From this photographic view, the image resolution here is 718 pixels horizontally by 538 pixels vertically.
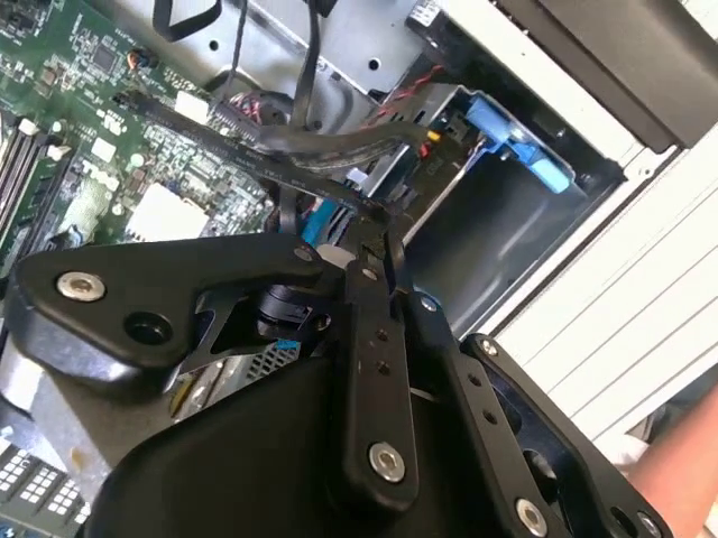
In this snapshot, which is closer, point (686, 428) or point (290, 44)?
point (290, 44)

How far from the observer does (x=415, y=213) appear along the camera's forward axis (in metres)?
0.179

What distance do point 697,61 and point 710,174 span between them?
0.242 metres

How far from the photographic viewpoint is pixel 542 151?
6.59 inches

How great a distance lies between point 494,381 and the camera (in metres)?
0.107

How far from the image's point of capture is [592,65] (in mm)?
140

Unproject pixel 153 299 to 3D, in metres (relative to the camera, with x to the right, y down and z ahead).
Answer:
(-0.034, 0.005, 0.074)

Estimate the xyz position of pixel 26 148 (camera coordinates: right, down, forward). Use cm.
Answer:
(-21.6, -7.8, 28.5)

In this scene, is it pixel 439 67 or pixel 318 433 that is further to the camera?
pixel 439 67

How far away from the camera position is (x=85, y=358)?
0.064 metres

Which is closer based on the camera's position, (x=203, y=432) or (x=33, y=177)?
(x=203, y=432)

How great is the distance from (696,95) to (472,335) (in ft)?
0.369

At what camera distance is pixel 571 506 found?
0.084 meters

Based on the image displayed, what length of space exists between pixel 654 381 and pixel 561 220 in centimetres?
31.8

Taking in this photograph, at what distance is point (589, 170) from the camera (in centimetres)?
16.7

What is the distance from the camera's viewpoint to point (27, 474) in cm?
31.4

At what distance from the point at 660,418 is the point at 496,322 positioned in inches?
26.95
